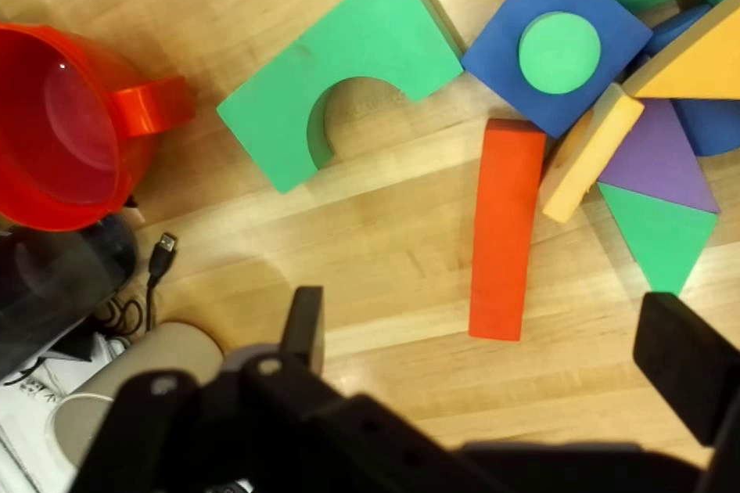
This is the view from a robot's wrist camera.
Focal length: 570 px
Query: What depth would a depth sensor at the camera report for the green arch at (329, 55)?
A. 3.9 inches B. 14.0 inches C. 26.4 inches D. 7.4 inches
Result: B
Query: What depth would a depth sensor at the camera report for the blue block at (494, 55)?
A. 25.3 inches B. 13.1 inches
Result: B
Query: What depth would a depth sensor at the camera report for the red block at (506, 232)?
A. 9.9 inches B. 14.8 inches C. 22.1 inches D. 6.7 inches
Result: B
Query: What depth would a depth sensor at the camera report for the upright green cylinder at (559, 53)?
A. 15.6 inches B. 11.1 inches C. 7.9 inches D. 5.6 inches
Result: B
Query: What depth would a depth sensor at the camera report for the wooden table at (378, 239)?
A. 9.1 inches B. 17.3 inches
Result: B
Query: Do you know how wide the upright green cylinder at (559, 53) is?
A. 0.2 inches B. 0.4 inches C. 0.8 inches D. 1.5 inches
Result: D
